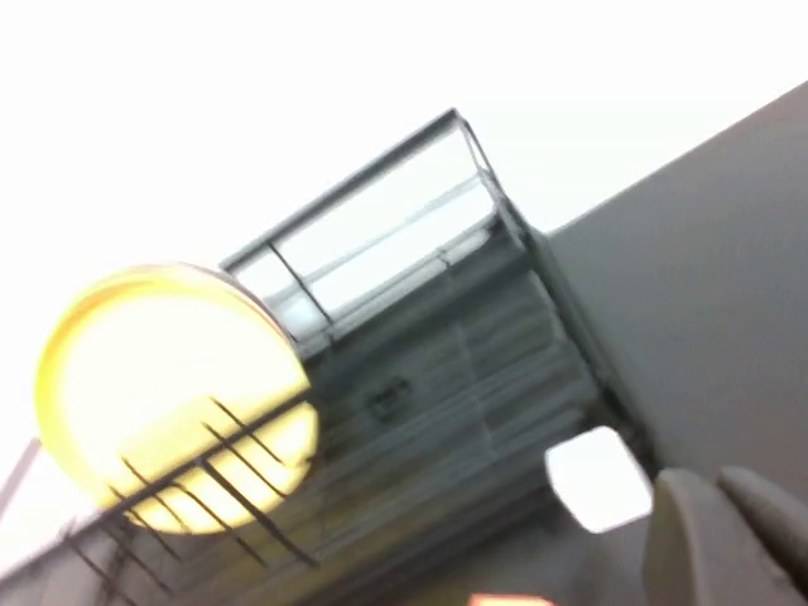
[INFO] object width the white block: 4 cm
